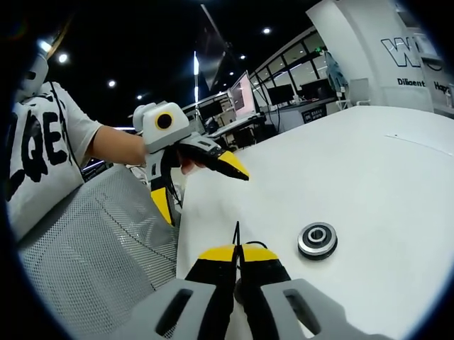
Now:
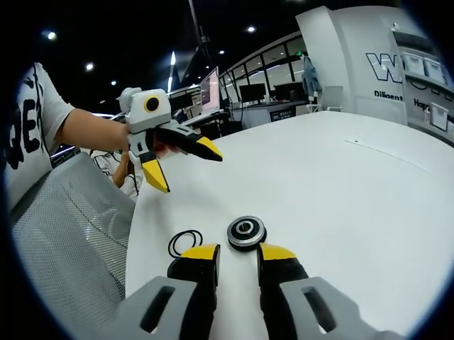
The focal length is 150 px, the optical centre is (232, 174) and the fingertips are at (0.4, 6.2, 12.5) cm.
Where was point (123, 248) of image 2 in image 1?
[162, 257]
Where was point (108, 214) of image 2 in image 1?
[145, 224]
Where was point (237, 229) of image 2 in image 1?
[309, 237]
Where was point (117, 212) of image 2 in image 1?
[154, 221]
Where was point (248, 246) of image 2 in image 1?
[321, 255]
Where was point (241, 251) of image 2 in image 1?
[312, 260]
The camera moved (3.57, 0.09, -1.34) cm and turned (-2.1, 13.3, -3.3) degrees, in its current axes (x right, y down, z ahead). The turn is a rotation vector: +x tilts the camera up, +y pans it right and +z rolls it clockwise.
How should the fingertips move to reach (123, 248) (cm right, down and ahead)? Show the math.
In image 1: (162, 257)
Lens distortion: too large to triangulate
Depth ≈ 18.5 cm
Right of the camera ≈ -18.9 cm
Down from the camera ≈ 12.9 cm
From the fingertips = (right, down, depth) - fingertips = (-18.9, 12.9, 18.5) - (0.4, 6.2, 12.5) = (-19.3, 6.7, 6.0) cm
Would the fingertips close on that exact spot? no
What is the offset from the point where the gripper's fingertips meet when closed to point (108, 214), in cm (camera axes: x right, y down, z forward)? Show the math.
In image 1: (145, 224)
Lens distortion: too large to triangulate
Depth ≈ 20.7 cm
Right of the camera ≈ -24.0 cm
Down from the camera ≈ 7.9 cm
From the fingertips = (right, down, depth) - fingertips = (-24.0, 7.9, 20.7) - (0.4, 6.2, 12.5) = (-24.4, 1.7, 8.2) cm
Would the fingertips close on that exact spot? no
